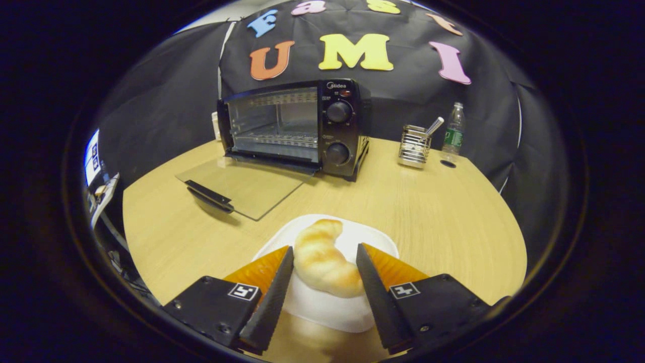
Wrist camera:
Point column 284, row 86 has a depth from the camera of 22.8 centimetres.
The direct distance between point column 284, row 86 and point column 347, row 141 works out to 15.8 centimetres.
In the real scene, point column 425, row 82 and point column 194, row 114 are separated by 119.0 centimetres, point to point.
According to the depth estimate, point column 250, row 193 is 26.2 centimetres from the camera.
